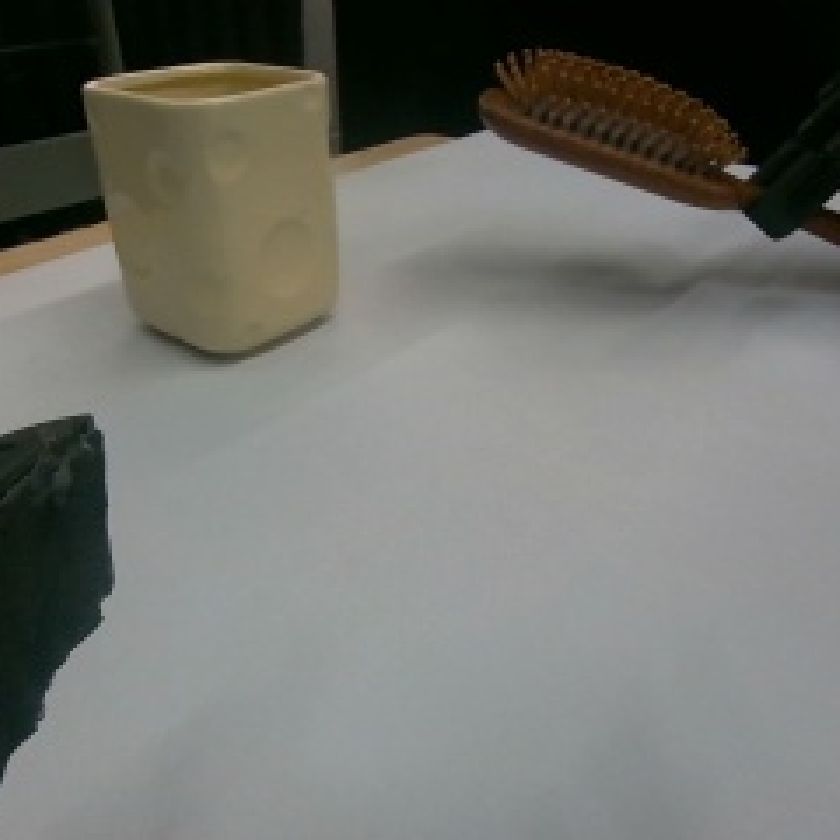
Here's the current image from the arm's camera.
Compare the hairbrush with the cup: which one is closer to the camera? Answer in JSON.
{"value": "cup"}
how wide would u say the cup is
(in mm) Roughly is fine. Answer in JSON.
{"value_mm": 97}
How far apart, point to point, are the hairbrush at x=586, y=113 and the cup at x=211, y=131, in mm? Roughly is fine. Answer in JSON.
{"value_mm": 172}
